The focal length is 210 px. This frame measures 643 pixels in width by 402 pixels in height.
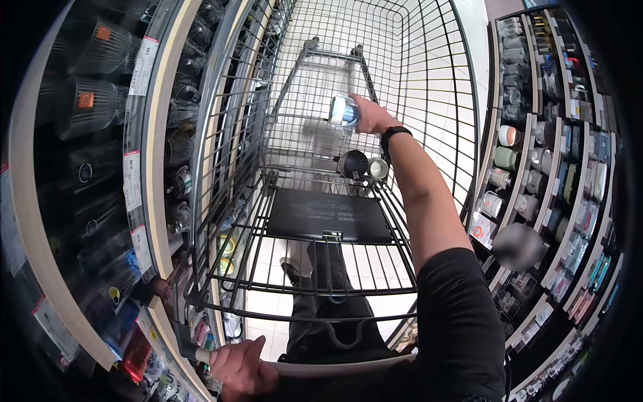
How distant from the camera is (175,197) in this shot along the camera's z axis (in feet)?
1.50

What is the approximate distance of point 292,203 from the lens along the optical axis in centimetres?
47.1

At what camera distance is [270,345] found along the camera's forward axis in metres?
1.85

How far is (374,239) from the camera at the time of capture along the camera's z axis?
0.41 meters

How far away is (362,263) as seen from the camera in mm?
1515

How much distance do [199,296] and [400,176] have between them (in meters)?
0.38

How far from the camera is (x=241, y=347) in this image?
0.23 metres

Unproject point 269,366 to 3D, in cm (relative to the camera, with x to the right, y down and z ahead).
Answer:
(-6.3, 24.5, 22.7)

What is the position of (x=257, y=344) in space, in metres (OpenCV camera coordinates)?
(-0.082, 0.212, 0.244)

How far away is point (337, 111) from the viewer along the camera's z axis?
51.0cm

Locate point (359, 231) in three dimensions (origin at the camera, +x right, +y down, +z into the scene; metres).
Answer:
(0.097, 0.064, 0.420)

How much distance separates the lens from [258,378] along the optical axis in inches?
8.23

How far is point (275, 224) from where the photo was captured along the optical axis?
40.6 cm

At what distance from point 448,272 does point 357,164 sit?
479mm
